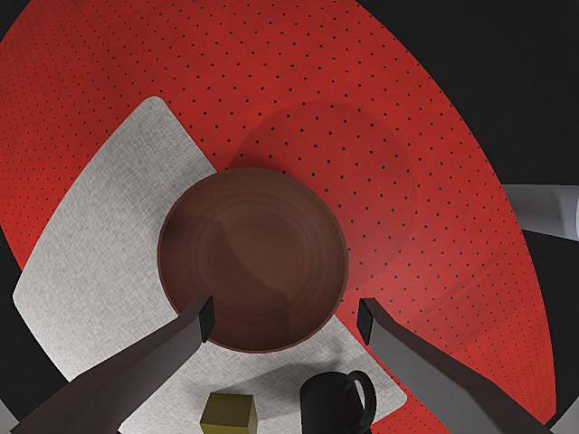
Estimate depth: the bowl located at x=254, y=258. I need it in inches. Leave out the unit. Answer: 9.1
Can you tell how far the cube located at x=229, y=414 is from the camera, in inches? Leave out the unit. Answer: 8.5
Which has the lower depth value, the point at x=168, y=316 or the mug located at x=336, y=403? Answer: mug located at x=336, y=403
What's the z-distance of the point at x=182, y=44 from the camera, in inches? Leave out the unit. Answer: 8.4
Depth to the point at x=381, y=205, please. I need it in inches. Leave out the unit. Answer: 9.1
Estimate the real-world distance between the cube located at x=229, y=414 and the mug located at x=336, y=403. I need it in inches. Leave out the unit. Answer: 4.6
Tell me how far it is between the bowl located at x=254, y=258 and the point at x=182, y=44. I need it in inches. Leave out the unit. Answer: 9.1
